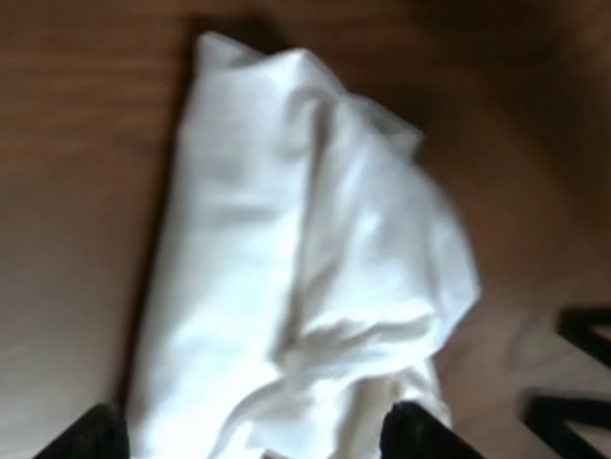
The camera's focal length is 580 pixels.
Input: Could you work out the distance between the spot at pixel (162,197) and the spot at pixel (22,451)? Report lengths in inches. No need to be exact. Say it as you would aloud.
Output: five inches
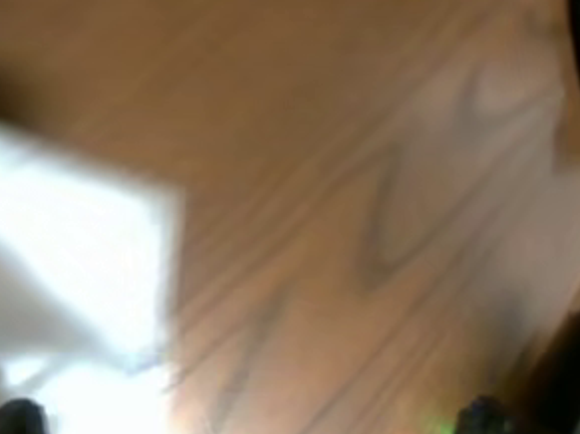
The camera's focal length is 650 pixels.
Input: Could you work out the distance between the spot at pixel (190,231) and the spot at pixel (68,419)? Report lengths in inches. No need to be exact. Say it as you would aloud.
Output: three inches
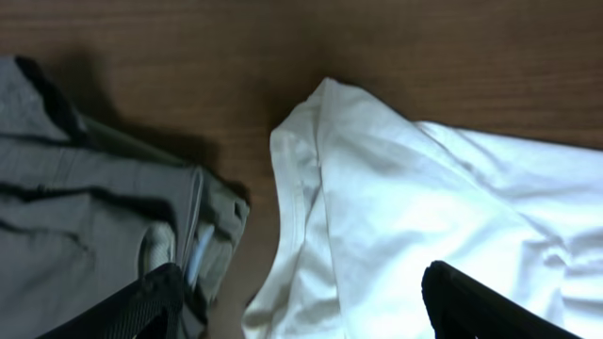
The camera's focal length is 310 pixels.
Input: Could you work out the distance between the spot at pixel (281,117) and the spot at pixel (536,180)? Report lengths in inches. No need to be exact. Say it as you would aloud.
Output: nine inches
